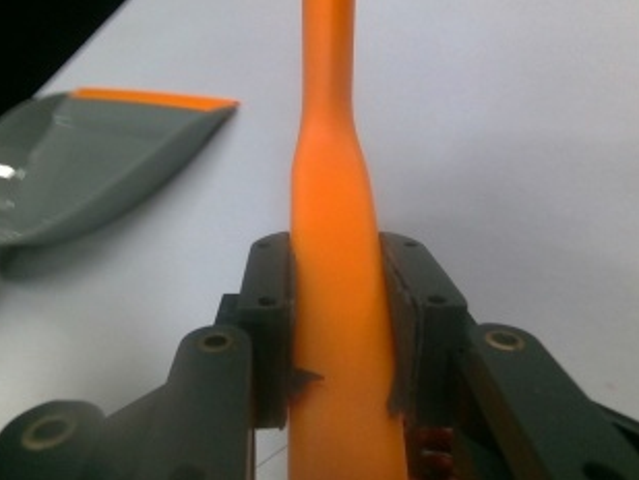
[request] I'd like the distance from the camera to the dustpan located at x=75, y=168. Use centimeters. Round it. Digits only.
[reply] 30
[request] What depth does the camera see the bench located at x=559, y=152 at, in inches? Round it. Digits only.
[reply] 7
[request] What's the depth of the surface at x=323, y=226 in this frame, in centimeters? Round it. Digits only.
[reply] 9
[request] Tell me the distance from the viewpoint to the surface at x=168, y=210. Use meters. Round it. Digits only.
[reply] 0.24
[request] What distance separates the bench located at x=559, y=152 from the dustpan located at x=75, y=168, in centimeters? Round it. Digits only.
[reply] 28
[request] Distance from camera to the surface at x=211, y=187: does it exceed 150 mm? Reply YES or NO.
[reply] YES
